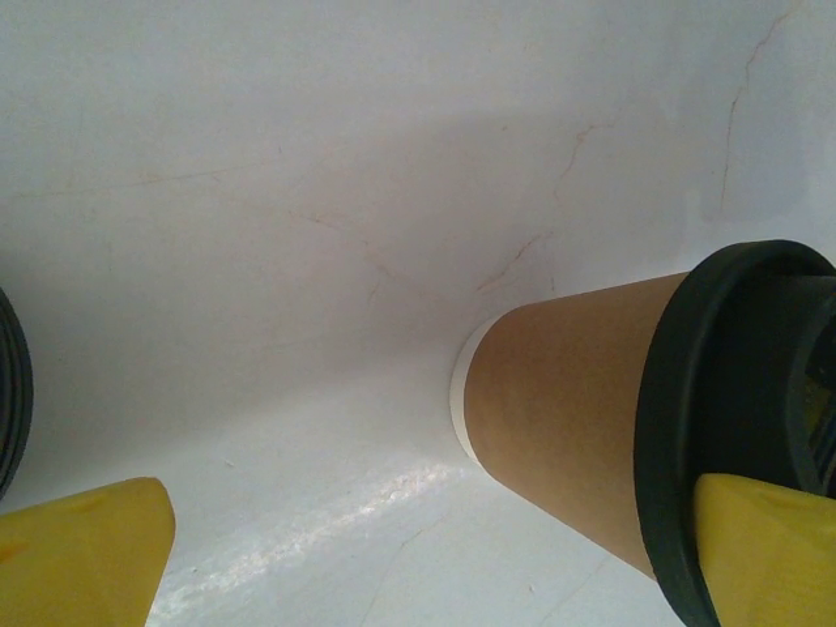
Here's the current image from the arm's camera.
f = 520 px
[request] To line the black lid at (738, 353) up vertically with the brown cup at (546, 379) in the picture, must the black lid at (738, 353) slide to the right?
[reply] no
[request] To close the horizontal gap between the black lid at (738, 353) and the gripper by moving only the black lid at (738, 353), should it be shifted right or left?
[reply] left
